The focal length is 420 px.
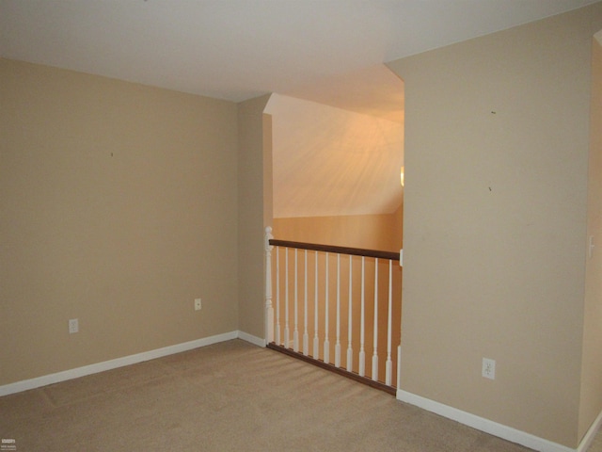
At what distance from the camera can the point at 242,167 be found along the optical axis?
387cm

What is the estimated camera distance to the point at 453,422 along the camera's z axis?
7.99 ft

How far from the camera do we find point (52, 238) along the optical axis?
287 cm

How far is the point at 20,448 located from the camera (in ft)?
7.02

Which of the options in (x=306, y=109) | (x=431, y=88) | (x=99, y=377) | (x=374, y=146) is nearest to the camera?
(x=431, y=88)

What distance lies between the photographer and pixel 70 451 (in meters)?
2.12

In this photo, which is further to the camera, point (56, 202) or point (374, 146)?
point (374, 146)

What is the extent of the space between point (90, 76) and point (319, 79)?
1.64 meters

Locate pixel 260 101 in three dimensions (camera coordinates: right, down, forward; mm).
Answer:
(-354, -1079, 3619)

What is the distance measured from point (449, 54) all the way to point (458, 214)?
93 cm

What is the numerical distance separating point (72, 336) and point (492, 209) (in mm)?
2905

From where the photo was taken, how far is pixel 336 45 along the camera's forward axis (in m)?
2.43

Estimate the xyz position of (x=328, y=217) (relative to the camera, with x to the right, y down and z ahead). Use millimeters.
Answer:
(357, -103, 5387)

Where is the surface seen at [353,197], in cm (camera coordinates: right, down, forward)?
(67, -37, 541)

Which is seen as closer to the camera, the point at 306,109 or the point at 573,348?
the point at 573,348

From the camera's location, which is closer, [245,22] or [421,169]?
[245,22]

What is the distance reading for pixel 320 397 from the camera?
2.75 meters

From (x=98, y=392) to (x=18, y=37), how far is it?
2.21m

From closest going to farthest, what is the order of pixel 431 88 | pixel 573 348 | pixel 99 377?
1. pixel 573 348
2. pixel 431 88
3. pixel 99 377

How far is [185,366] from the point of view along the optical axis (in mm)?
3246

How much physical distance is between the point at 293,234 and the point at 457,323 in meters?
2.77

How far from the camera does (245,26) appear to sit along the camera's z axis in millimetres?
2158

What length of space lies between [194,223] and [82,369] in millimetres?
1386
